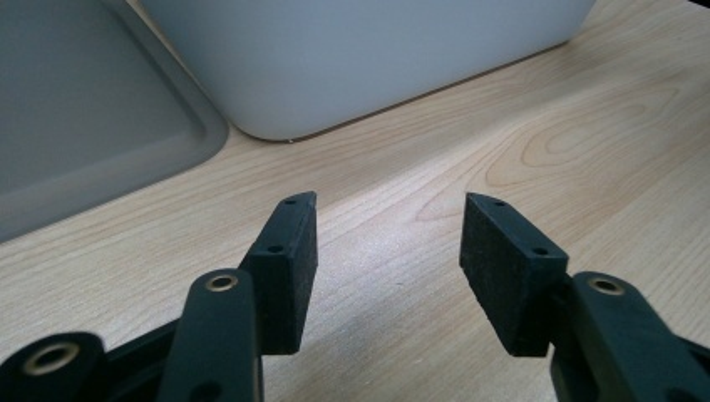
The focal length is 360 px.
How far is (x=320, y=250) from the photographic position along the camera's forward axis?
0.472ft

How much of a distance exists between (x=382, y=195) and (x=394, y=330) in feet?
0.206

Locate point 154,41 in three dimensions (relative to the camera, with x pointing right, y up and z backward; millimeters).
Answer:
(-126, 101, -228)

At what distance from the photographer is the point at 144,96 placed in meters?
0.191

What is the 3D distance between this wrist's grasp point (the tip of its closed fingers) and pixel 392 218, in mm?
45

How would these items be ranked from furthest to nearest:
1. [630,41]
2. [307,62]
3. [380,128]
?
[630,41] > [380,128] > [307,62]

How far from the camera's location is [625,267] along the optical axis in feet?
0.501

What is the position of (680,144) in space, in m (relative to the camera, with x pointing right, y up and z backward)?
(0.198, 0.034, -0.217)

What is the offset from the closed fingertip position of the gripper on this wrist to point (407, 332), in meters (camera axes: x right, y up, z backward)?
(0.008, -0.039, -0.013)

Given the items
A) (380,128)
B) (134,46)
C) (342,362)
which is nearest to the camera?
(342,362)

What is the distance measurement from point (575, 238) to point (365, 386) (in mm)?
113

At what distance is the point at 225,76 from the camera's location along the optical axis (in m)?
0.158

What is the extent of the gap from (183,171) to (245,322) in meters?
0.124

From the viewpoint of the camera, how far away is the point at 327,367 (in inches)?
4.54

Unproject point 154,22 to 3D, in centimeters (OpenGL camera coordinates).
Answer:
(-13.1, 11.7, -23.7)

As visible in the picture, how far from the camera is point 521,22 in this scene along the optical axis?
0.225 metres

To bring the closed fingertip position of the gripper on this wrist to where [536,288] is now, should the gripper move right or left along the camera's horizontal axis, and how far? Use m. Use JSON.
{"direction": "right", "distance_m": 0.025}

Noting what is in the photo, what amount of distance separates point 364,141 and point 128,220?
4.42 inches

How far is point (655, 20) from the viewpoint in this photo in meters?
0.350

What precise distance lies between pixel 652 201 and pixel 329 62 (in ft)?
0.570

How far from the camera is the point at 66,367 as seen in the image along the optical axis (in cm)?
5.0

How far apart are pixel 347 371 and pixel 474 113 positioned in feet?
0.543

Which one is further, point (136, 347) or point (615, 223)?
point (615, 223)

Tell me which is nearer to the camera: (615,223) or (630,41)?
(615,223)

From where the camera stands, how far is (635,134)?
21.9 centimetres

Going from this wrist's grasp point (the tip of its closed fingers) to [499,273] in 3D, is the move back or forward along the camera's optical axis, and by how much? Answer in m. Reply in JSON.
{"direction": "back", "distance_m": 0.032}

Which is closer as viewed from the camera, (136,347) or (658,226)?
(136,347)
